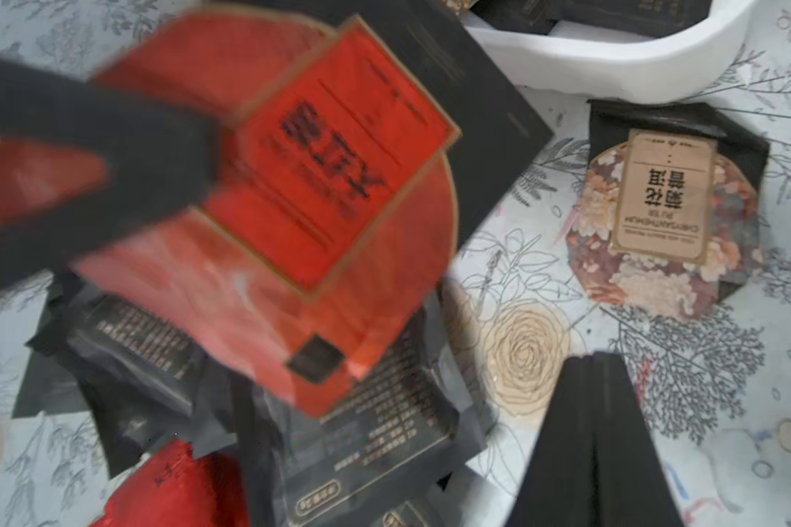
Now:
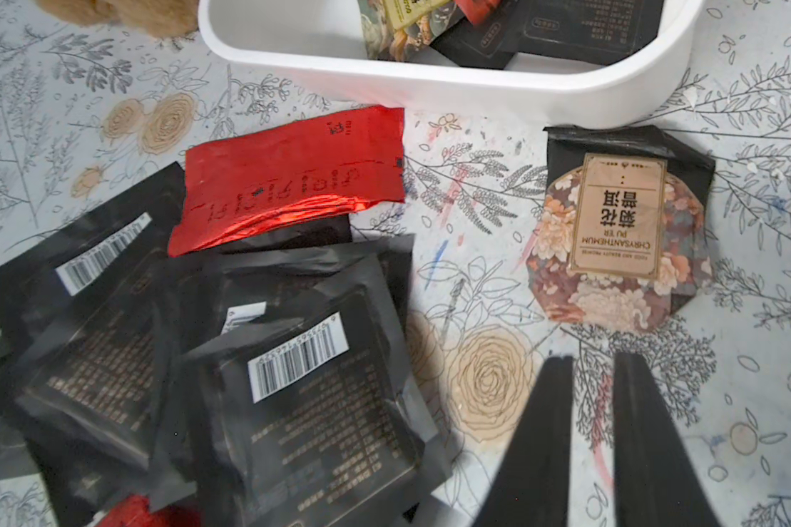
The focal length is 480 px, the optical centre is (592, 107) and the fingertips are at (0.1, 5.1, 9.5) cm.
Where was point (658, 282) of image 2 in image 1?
[705, 267]
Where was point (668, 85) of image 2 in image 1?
[722, 61]
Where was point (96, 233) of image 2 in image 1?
[140, 186]
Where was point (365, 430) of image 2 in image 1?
[401, 396]
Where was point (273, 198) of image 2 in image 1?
[312, 160]
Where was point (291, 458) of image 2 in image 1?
[328, 418]
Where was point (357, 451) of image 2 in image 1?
[392, 416]
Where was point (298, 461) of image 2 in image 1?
[335, 421]
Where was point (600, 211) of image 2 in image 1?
[644, 190]
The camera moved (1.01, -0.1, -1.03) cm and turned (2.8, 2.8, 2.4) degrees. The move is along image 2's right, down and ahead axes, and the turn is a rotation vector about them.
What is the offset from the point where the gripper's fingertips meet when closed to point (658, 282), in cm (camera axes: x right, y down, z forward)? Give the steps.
Same point in image 1: (705, 267)
Lens distortion: small
Without the rotation = (705, 267) rotated by (-2.8, -2.8, -2.4) degrees = (689, 287)
Parallax in x = 689 - 658 = 31 px
Pixels from centre = 689 - 592 = 97 px
Depth = (focal length · move right - pixels from centre · move ahead) / parallax = (480 · 1.01 - 97 · (-1.03)) / 31 = (484.8 - (-99.91)) / 31 = 584.71 / 31 = 18.9 cm
Right of the camera ≈ 2.6 cm
Down from the camera ≈ 6.4 cm
Offset = (right, down, depth) - fingertips = (2.6, 6.4, 18.9) - (0.1, 5.1, 9.5) = (2.5, 1.3, 9.4) cm
Between the fingers? no
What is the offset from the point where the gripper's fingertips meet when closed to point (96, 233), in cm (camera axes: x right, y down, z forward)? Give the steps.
Same point in image 1: (140, 186)
Lens distortion: small
Without the rotation = (140, 186) rotated by (-2.8, -2.8, -2.4) degrees = (93, 235)
Parallax in x = 93 - 96 = -3 px, too small to triangulate
Depth ≈ 21.9 cm
Right of the camera ≈ -22.7 cm
Down from the camera ≈ 5.4 cm
Offset = (right, down, depth) - fingertips = (-22.7, 5.4, 21.9) - (0.1, 5.1, 9.5) = (-22.8, 0.3, 12.4) cm
Between the fingers? no
